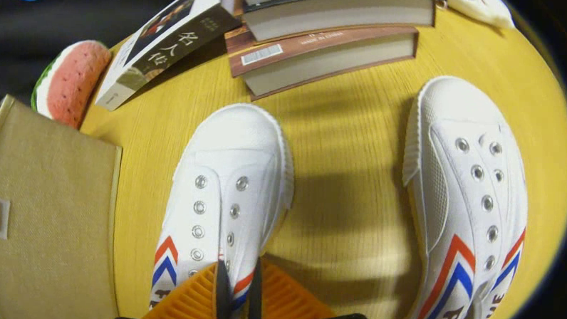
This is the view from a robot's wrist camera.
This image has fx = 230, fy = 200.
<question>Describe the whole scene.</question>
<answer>Two white canvas shoes with red and blue stripes and no laces sit apart on a yellow wooden surface, with an orange gripper at the bottom edge by the left shoe. Several thick books lie behind them, and a watermelon-patterned object is at the upper left. A beige box stands at the left edge, and part of a white object shows at the top right.</answer>
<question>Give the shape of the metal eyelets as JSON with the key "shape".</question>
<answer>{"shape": "round"}</answer>
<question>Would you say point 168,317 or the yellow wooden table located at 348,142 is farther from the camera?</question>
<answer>The yellow wooden table located at 348,142.</answer>
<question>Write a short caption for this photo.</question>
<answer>An orange gripper reaches toward a pair of white sneakers on a yellow wooden table.</answer>
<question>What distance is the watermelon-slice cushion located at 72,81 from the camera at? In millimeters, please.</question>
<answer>296 mm.</answer>
